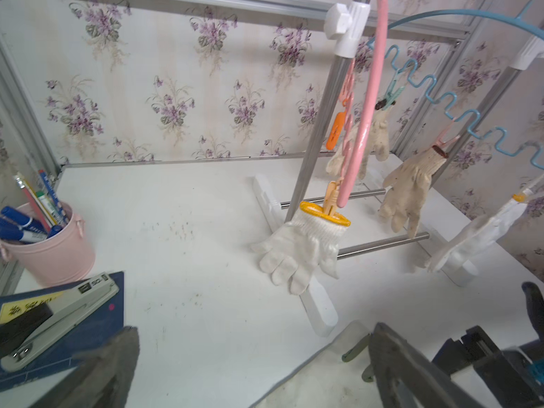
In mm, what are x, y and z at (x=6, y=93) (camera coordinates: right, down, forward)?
(-563, -220, 453)

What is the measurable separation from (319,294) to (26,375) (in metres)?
0.440

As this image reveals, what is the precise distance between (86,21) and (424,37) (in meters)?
0.909

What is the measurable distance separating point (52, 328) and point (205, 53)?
60.8cm

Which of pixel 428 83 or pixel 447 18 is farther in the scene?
pixel 428 83

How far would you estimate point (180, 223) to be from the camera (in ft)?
1.734

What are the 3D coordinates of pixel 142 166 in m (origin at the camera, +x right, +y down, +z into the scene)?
(-0.368, -0.099, 0.639)

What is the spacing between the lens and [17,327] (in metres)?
0.277

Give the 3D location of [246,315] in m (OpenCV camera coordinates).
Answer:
(-0.048, 0.186, 0.416)

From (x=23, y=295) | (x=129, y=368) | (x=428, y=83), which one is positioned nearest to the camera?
(x=129, y=368)

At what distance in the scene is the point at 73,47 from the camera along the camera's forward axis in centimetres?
47.7

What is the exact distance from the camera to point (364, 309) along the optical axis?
1.552 ft

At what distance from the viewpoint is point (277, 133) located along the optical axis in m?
0.803

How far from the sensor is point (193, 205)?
573 millimetres

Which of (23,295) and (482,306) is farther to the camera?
(482,306)

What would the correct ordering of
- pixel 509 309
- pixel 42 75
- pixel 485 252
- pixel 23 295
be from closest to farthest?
pixel 23 295
pixel 42 75
pixel 509 309
pixel 485 252

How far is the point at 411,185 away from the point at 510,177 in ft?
1.411

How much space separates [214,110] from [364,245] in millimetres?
535

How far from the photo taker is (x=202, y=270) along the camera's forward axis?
0.460 meters

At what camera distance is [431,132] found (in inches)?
36.09

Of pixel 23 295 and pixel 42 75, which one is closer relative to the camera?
pixel 23 295

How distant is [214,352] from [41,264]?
29.6 centimetres

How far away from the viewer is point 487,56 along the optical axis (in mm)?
745
